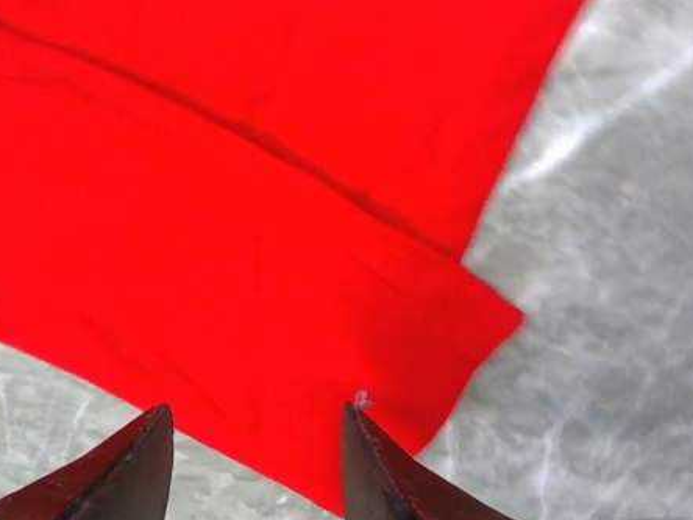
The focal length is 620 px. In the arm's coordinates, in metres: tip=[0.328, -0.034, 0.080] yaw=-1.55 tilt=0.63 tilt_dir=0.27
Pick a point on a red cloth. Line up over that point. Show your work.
Red cloth: pixel (195, 188)
Where the gripper would land: (297, 350)
Gap right in the image: about -0.034 m
Gap up in the image: about 0.054 m
Image right, in the arm's axes = (cos(yaw), sin(yaw)) = (cos(-1.55), sin(-1.55)) = (0.021, -1.000)
Image up, in the arm's axes = (-sin(yaw), cos(yaw)) = (1.000, 0.021)
Move = gap right * image right + gap up * image up = -0.034 * (0.021, -1.000) + 0.054 * (1.000, 0.021) = (0.053, 0.035) m
Target = tip + move = (0.328, -0.034) + (0.053, 0.035) = (0.381, 0.001) m
Distance to move = sqrt(0.053^2 + 0.035^2) = 0.064 m
Lined up before moving (within 0.02 m)? 0.064 >= 0.02, so no
